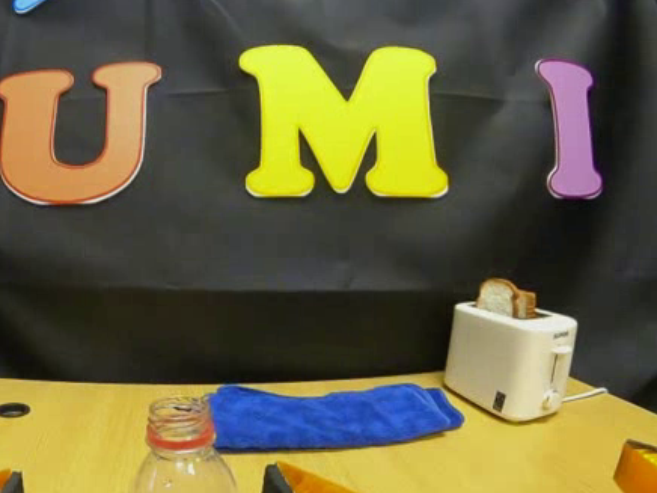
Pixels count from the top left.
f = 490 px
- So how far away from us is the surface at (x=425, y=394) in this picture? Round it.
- about 25 in
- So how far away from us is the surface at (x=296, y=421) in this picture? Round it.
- about 21 in
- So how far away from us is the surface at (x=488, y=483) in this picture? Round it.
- about 18 in
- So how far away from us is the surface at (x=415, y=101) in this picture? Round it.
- about 31 in
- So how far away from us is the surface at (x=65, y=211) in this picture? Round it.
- about 26 in
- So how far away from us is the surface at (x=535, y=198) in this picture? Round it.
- about 32 in
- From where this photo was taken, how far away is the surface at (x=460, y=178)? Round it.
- about 31 in
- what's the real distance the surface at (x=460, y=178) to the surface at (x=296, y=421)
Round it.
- about 20 in
